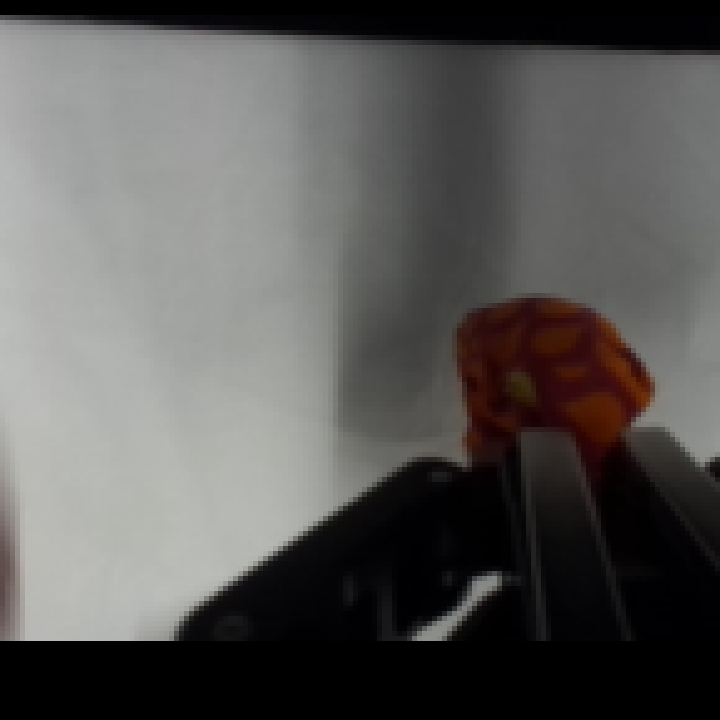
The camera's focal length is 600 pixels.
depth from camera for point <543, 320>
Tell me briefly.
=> Roughly 5.4 in from the viewpoint.
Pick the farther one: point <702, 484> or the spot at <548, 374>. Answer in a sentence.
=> The spot at <548, 374> sits farther back.
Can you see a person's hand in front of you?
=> No, there isn't one.
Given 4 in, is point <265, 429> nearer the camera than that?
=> No.
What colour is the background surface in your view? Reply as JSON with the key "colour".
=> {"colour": "grey"}
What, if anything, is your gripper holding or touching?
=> It appears to be holding or touching a patterned orange and dark red object at its fingertips.
